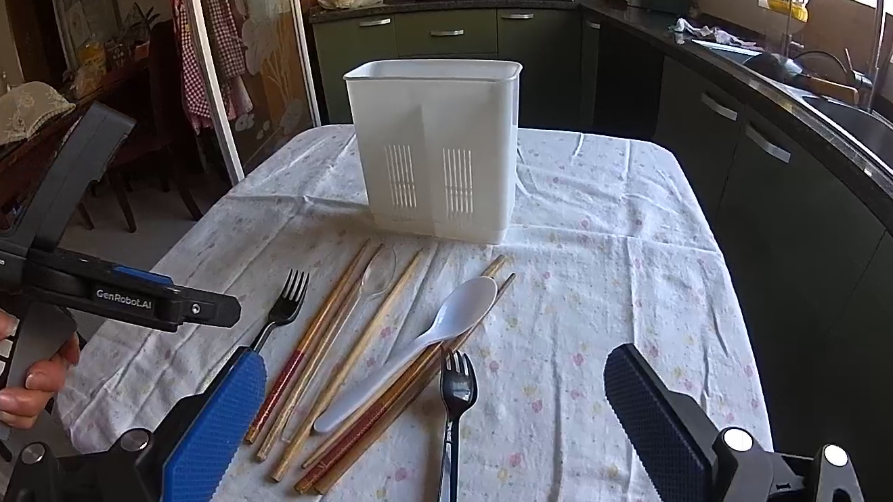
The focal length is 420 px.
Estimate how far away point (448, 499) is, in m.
0.205
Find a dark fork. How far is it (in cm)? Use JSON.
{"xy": [288, 303], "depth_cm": 34.3}
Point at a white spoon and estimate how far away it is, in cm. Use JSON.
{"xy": [468, 303], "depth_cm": 30.8}
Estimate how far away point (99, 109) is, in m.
0.152
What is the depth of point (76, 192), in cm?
14.7
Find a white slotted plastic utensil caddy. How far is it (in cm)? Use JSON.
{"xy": [434, 126], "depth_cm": 32.7}
